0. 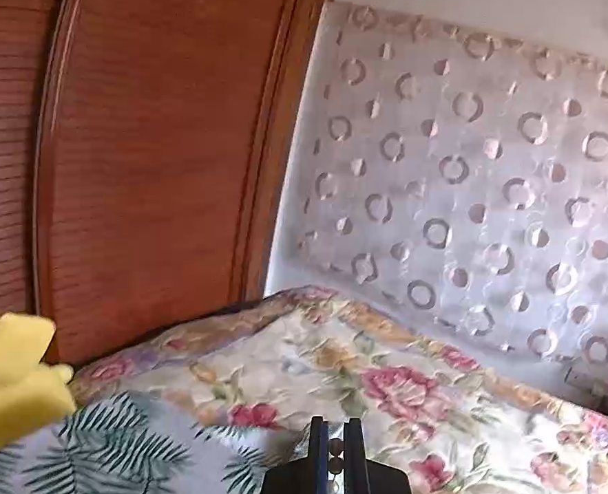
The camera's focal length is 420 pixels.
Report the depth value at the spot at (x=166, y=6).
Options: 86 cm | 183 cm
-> 86 cm
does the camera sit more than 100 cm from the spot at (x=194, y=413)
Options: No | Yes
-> No
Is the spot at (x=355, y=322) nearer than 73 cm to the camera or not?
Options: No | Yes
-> No
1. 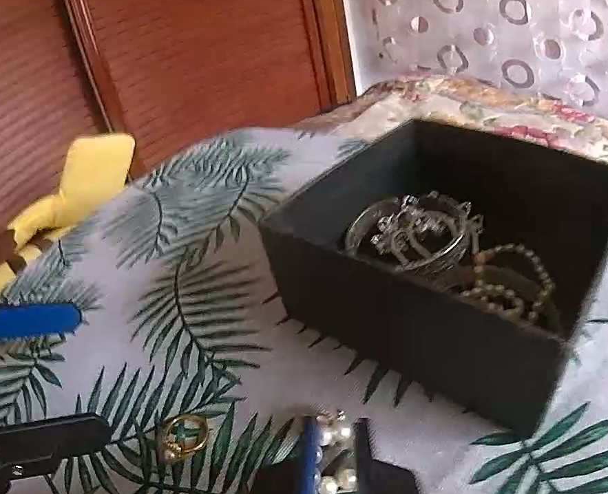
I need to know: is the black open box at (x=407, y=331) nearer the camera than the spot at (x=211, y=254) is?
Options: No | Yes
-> Yes
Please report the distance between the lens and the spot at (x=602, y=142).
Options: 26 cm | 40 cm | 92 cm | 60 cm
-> 92 cm
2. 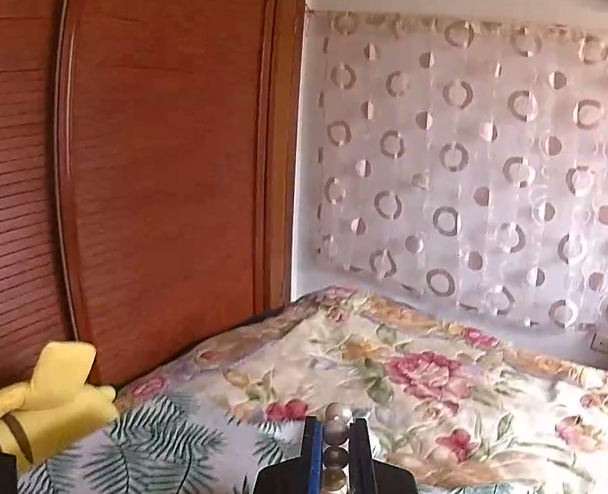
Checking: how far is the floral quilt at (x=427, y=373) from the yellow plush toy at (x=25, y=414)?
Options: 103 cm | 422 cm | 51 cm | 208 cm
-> 103 cm
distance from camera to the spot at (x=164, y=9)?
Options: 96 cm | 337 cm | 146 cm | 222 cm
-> 96 cm
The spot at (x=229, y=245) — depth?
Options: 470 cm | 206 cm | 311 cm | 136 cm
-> 136 cm
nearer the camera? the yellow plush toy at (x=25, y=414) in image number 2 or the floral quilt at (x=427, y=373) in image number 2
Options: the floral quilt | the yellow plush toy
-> the yellow plush toy
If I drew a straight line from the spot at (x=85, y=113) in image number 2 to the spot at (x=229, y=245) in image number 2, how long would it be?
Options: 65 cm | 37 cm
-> 65 cm
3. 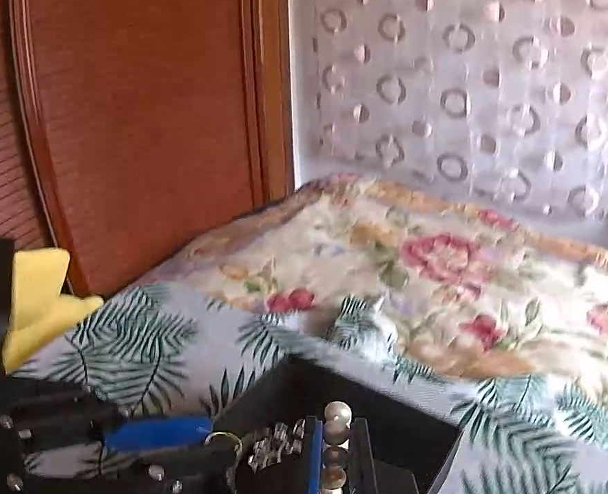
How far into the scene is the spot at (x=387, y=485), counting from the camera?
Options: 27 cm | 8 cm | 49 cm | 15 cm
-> 8 cm
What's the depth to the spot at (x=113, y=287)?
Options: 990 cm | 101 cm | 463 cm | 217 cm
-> 101 cm
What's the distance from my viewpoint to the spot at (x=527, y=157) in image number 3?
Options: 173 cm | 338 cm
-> 173 cm
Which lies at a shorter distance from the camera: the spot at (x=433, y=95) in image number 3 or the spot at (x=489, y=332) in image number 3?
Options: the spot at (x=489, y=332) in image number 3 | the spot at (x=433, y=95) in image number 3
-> the spot at (x=489, y=332) in image number 3
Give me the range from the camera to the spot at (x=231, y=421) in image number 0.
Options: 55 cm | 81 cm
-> 81 cm
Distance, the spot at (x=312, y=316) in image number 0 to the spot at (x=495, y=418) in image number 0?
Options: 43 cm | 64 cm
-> 64 cm
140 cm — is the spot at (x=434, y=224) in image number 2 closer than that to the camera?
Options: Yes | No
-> No
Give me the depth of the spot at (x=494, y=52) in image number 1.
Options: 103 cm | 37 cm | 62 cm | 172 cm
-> 172 cm
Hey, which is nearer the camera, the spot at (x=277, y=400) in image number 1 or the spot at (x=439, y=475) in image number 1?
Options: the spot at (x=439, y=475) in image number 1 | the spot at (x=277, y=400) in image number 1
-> the spot at (x=439, y=475) in image number 1
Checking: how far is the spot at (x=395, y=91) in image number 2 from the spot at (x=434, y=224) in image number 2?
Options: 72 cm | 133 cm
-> 72 cm
